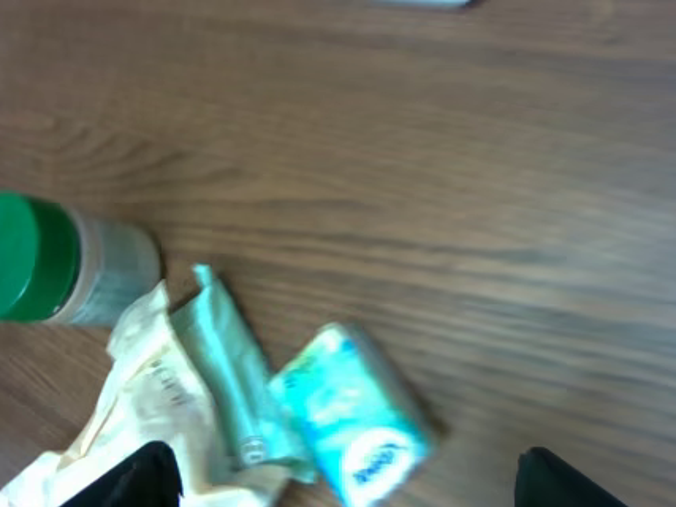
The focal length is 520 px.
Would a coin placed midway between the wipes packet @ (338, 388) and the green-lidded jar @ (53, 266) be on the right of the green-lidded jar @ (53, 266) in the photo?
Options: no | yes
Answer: yes
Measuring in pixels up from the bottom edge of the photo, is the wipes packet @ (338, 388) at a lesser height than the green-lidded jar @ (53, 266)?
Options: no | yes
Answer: yes
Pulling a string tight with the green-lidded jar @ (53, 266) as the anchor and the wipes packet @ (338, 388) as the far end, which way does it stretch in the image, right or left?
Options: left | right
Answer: right
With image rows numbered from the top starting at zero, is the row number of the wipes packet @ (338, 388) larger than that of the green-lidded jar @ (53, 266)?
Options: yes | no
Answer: yes
